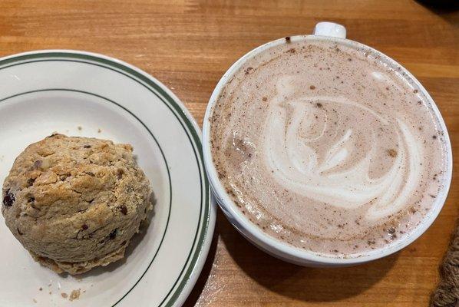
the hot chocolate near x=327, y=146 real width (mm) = 111
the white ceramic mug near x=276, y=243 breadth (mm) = 108
